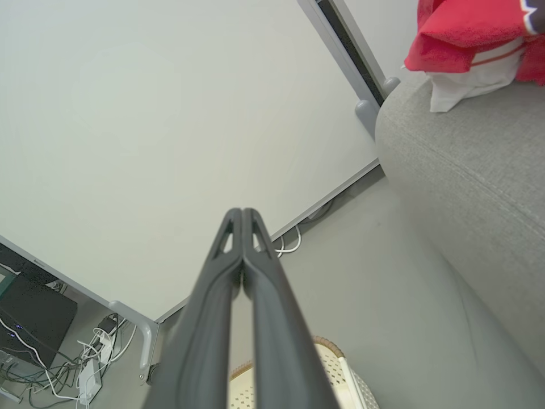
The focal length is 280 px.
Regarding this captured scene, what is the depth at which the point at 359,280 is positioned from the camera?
0.669m

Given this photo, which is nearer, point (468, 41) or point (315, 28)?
point (468, 41)

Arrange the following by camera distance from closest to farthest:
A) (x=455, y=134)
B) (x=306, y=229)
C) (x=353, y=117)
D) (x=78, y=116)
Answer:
(x=455, y=134)
(x=78, y=116)
(x=353, y=117)
(x=306, y=229)

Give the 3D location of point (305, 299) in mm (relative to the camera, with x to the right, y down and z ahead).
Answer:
(83, 242, 724)

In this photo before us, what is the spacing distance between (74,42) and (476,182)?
718 mm

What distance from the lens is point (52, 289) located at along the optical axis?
1879 mm

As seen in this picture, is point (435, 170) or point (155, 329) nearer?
point (435, 170)

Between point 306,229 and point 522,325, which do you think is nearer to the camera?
point 522,325

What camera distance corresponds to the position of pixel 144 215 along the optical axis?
0.745 m

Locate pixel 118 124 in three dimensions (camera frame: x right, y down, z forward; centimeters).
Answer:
(-36.1, -19.0, 61.8)

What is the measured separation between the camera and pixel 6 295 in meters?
1.604

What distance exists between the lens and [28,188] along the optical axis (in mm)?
651

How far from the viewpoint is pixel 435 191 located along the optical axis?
31.1 centimetres

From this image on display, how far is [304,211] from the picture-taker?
82.9 cm

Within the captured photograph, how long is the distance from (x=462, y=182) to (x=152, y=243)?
2.499 feet

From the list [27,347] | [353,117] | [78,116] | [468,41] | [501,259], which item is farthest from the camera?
[27,347]

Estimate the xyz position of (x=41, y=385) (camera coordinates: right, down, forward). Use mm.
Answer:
(-1316, 1044, 1418)

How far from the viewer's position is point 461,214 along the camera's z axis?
0.276 metres

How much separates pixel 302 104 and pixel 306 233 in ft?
1.306

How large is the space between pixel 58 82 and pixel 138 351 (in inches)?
39.39

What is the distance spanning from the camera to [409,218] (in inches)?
27.47

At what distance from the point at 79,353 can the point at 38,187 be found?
4.128ft

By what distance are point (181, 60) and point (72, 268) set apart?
0.696 m
